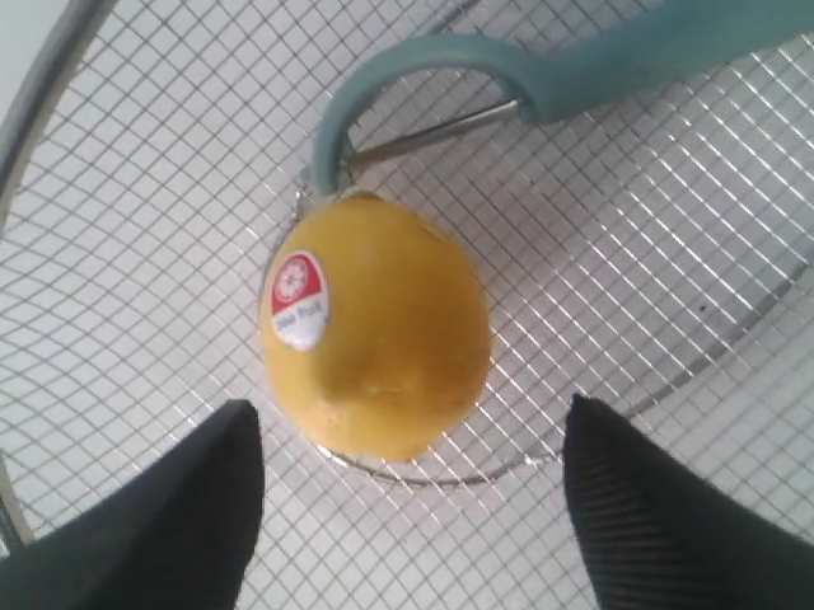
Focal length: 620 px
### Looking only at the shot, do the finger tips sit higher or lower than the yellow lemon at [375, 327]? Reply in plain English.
In the shot, the finger tips appear lower than the yellow lemon at [375, 327].

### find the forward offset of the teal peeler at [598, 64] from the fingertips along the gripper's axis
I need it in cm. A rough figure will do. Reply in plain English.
The along-axis distance from the fingertips to the teal peeler at [598, 64] works out to 8 centimetres.

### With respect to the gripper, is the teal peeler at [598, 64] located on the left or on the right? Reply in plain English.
The side of the gripper that the teal peeler at [598, 64] is on is the right.

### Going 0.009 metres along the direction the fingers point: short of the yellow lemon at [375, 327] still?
Yes.

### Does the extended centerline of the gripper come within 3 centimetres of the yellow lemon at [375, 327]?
Yes.

